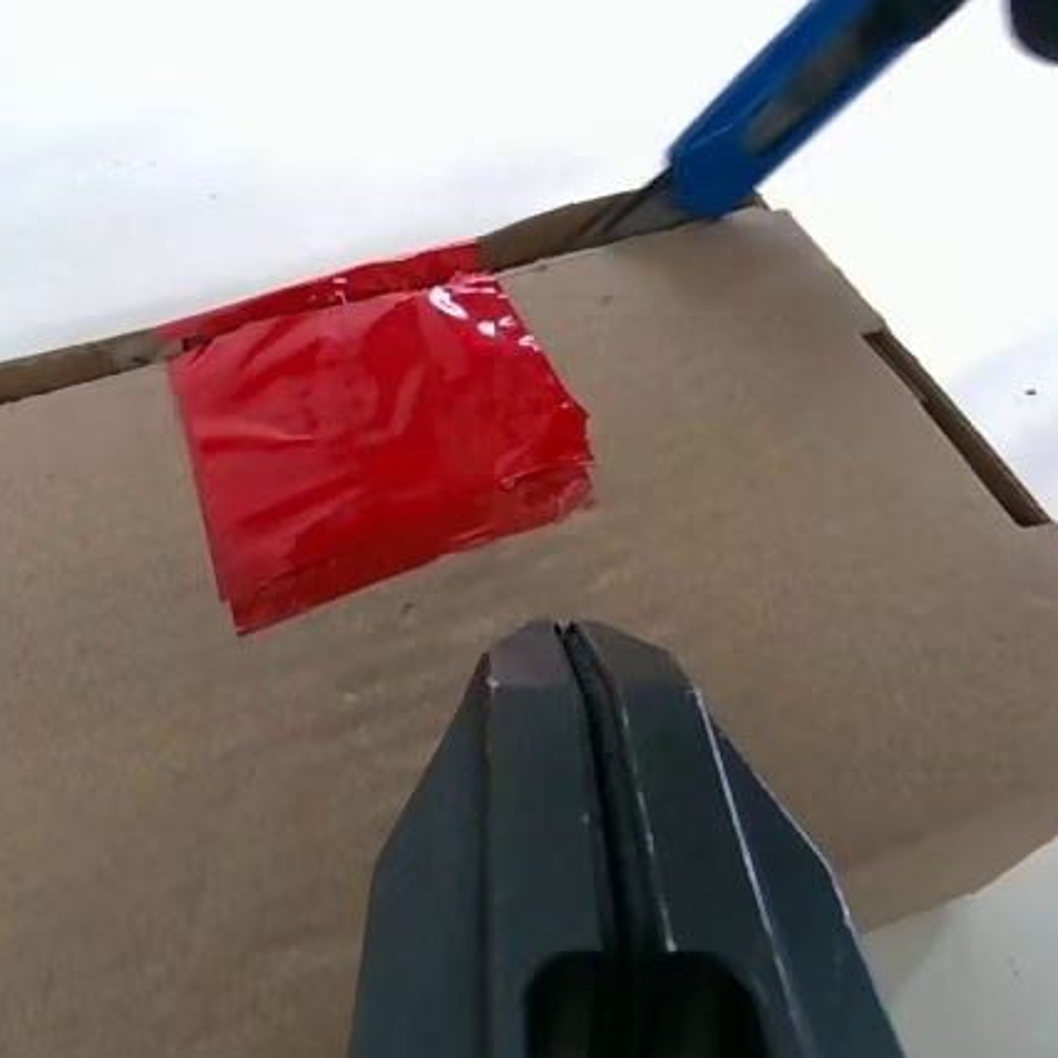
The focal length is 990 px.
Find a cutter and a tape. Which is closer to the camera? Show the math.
Cutter: at (793, 83), depth ≈ 14.3 cm
Tape: at (376, 455), depth ≈ 12.2 cm
Comparison: 12.2 < 14.3
Closer to the camera: tape
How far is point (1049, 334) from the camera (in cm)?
20.6
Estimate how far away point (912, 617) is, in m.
0.11
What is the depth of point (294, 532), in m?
0.12
